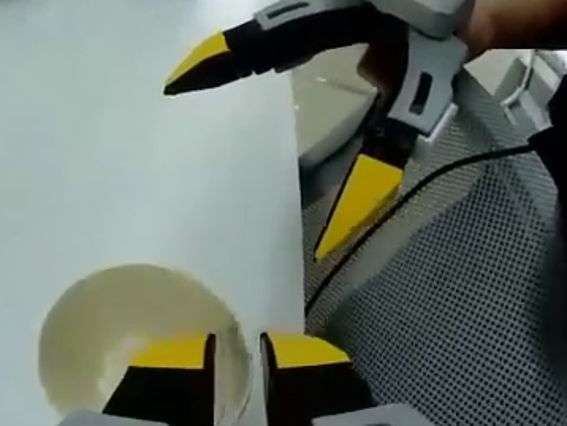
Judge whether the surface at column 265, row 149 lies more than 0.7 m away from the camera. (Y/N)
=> N
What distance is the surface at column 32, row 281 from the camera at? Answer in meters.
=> Somewhere near 0.179 m.
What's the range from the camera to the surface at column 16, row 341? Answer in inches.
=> Close to 6.0 in.
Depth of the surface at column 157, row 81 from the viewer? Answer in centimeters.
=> Maybe 33.7 cm.
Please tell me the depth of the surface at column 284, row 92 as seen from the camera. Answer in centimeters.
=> 39.4 cm from the camera.
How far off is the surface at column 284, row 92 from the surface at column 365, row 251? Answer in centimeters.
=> Estimated: 23.1 cm.
